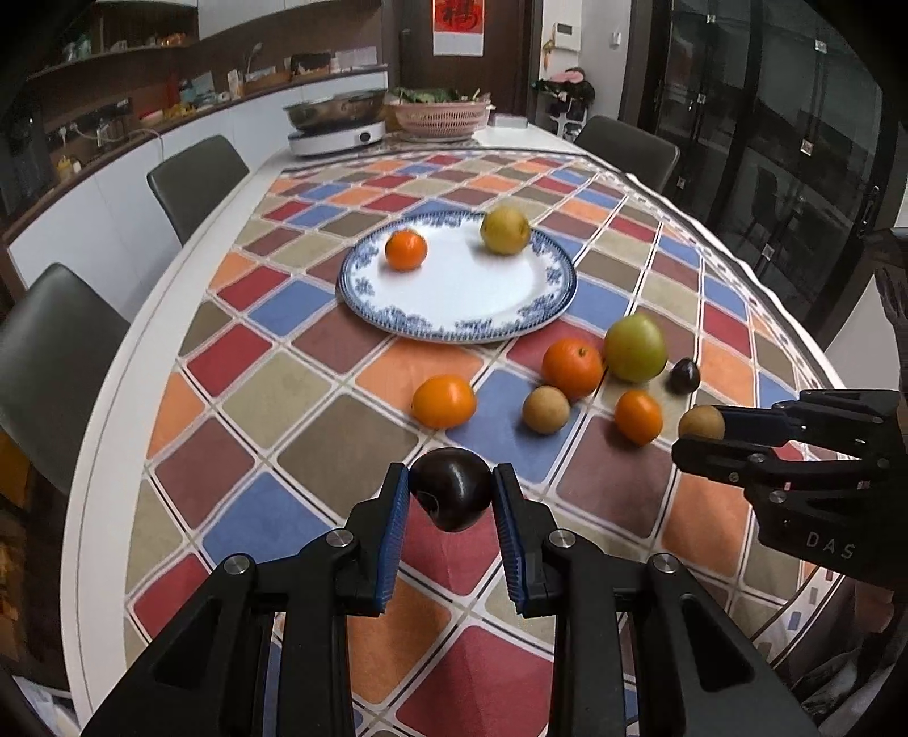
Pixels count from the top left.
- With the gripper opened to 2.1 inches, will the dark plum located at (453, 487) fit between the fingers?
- Yes
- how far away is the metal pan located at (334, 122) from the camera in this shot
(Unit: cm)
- 60.0 centimeters
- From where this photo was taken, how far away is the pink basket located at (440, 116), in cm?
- 61.0 centimeters
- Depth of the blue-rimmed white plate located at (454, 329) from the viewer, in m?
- 0.253 meters
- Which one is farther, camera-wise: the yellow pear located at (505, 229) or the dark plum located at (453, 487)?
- The yellow pear
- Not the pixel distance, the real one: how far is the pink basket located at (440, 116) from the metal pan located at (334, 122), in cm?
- 24.3 centimeters
